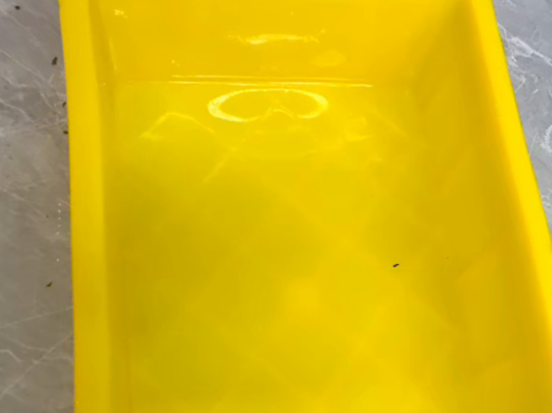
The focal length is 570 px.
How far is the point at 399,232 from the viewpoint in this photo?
284 mm

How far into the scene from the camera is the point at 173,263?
264mm

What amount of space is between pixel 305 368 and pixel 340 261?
5.3 cm

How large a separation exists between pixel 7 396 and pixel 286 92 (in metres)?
0.185

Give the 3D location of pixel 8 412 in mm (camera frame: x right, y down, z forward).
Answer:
(-105, 79, 236)

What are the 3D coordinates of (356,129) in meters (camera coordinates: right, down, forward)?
(0.044, -0.037, 0.306)

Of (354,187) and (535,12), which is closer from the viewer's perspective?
(354,187)

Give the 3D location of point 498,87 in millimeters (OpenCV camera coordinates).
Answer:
(96, -47, 240)

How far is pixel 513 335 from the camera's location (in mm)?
220

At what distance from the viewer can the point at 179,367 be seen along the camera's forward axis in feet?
0.808

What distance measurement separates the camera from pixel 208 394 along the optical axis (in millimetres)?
243

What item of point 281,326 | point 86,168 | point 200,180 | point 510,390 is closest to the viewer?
point 86,168

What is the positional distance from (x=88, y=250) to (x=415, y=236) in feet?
0.529

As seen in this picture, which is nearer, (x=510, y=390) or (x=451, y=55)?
(x=510, y=390)

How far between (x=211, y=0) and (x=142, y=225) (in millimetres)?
96

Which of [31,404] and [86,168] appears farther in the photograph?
[31,404]

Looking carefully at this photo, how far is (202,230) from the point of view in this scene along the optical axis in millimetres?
273

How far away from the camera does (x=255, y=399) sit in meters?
0.244

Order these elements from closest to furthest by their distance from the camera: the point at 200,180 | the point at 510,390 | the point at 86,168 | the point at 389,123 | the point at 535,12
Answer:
the point at 86,168 < the point at 510,390 < the point at 200,180 < the point at 389,123 < the point at 535,12

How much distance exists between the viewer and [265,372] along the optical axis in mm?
249

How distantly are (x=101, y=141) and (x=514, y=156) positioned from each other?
158 mm

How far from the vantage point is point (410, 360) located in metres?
0.258
